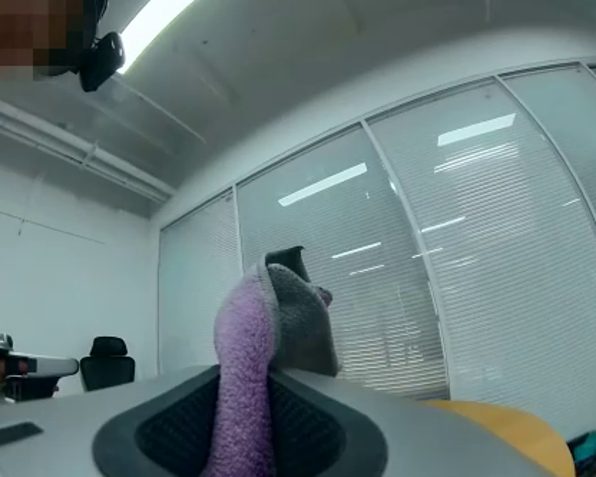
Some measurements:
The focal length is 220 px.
Please report the distance between the lens and the surface at <241, 168>.
[A] 2.7 ft
[B] 5.8 ft
[C] 1.3 ft
[D] 0.6 ft
-> B
Depth estimate for the surface at <78, 248>, please.
[A] 4.4 ft
[B] 2.7 ft
-> A
What's the camera depth reading for the surface at <331, 131>?
[A] 4.8 ft
[B] 0.5 ft
[C] 1.0 ft
[D] 2.2 ft
-> A
Is the camera more than 2 ft away from the surface at <386, 88>?
[A] No
[B] Yes
-> B
